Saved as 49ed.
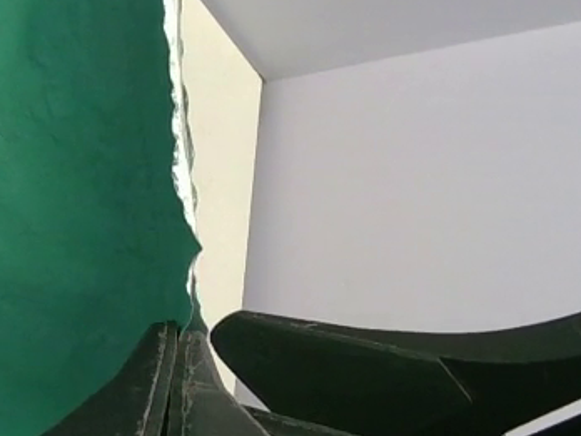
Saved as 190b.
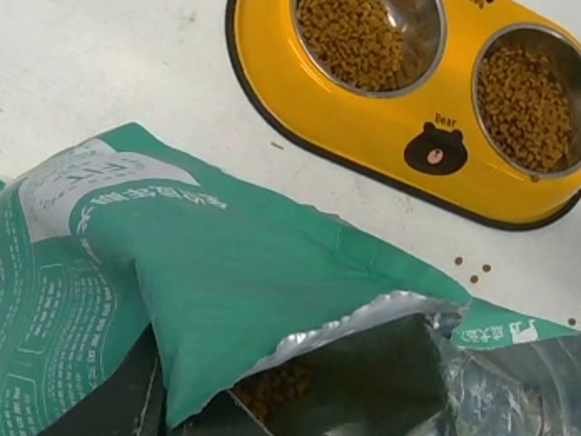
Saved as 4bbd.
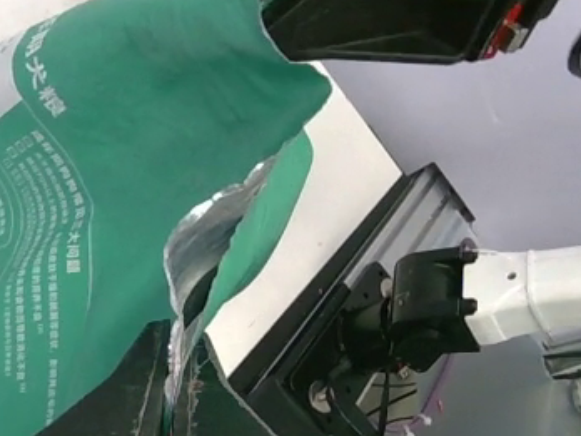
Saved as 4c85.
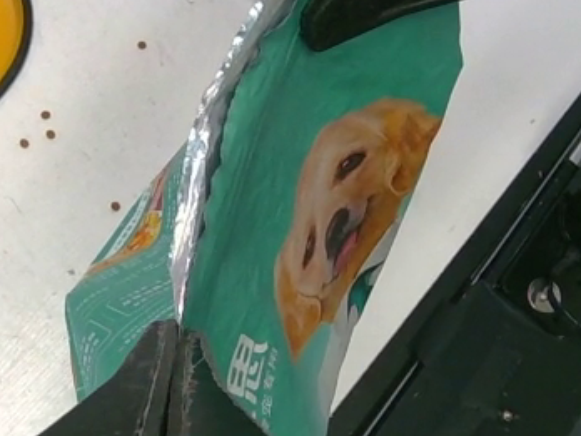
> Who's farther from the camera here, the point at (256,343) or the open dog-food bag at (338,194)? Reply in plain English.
Looks like the open dog-food bag at (338,194).
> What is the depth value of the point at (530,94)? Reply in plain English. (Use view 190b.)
About 62.3 cm from the camera.
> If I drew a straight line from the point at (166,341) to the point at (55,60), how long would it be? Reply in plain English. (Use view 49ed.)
Estimated: 6.9 cm.
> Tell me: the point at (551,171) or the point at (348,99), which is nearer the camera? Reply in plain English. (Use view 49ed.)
The point at (551,171) is the nearer one.
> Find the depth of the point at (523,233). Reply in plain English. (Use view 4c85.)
Looks like 59.0 cm.
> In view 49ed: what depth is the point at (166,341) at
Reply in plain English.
Approximately 12.7 cm.
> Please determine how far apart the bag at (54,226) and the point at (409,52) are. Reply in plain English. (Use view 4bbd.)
13.5 cm
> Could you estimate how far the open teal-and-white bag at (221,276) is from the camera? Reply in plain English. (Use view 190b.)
13.1 cm from the camera.
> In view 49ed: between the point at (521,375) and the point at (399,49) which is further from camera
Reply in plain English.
The point at (399,49) is further.
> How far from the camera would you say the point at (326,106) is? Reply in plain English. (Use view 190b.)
53.8 cm from the camera.
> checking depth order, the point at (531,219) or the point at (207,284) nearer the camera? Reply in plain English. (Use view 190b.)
The point at (207,284).
